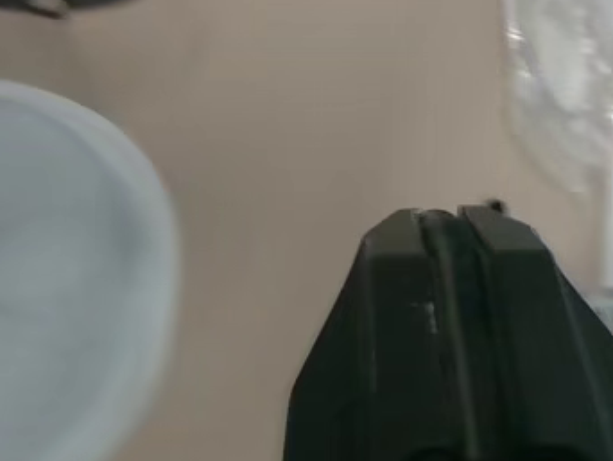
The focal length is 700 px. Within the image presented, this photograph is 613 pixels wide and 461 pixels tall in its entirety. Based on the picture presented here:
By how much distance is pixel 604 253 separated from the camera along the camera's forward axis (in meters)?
0.63

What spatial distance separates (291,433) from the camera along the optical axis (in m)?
0.06

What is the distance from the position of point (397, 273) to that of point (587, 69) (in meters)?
0.64

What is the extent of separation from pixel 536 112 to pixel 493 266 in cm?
51.4

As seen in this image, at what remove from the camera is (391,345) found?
6.4cm

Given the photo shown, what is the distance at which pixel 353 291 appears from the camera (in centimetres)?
7.4

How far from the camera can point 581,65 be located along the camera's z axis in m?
0.63

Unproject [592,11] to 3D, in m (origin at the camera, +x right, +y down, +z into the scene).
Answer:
(0.289, -0.221, 0.673)

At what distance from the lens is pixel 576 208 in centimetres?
61.1

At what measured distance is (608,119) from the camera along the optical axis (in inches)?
25.91

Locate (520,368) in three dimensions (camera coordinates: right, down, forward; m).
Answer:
(0.018, 0.012, 0.060)

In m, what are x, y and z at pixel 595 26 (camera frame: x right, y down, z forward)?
(0.293, -0.207, 0.675)

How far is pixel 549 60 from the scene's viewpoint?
0.57m

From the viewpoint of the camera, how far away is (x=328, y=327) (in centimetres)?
7.3
